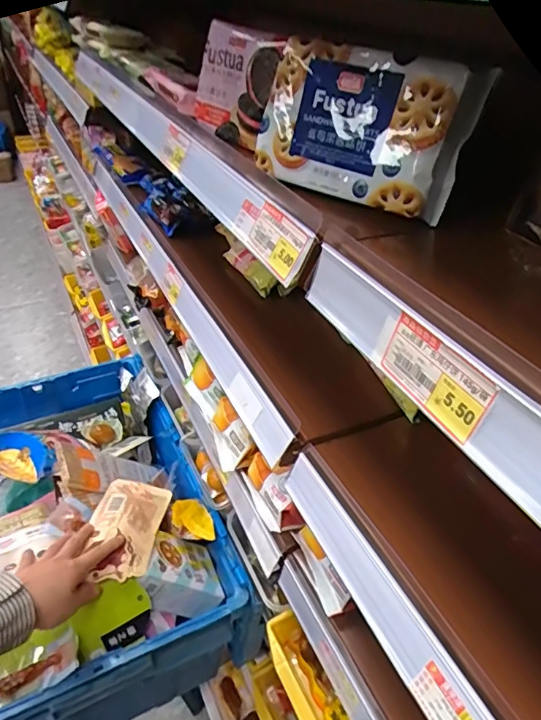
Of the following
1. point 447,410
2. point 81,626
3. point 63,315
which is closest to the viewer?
point 447,410

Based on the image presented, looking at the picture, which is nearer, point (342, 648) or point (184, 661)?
point (342, 648)

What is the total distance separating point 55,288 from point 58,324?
0.564m

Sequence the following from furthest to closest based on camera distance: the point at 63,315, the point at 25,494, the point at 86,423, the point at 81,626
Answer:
the point at 63,315 > the point at 86,423 > the point at 25,494 > the point at 81,626

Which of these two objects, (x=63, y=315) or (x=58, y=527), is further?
(x=63, y=315)

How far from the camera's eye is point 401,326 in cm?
27.9

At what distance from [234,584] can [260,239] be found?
49.1 cm

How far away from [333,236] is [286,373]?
310mm

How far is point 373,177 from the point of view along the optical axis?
1.236 feet

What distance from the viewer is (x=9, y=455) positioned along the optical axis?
2.618 ft

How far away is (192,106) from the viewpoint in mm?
534

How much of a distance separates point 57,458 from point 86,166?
81.5cm

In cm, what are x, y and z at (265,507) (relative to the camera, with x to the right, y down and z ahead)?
(-0.5, 16.7, 57.2)

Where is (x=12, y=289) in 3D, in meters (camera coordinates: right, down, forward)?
(-1.205, -0.329, 2.367)

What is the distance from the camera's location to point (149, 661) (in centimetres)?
63.3

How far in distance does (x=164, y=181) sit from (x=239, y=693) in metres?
1.025

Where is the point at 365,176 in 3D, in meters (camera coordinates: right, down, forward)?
(0.072, -0.139, 0.385)

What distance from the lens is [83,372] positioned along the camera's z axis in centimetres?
101.0

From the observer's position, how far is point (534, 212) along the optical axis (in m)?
0.355

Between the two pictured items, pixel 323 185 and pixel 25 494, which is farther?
pixel 25 494

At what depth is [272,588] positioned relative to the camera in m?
0.747

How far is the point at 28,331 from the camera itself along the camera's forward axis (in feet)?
7.116
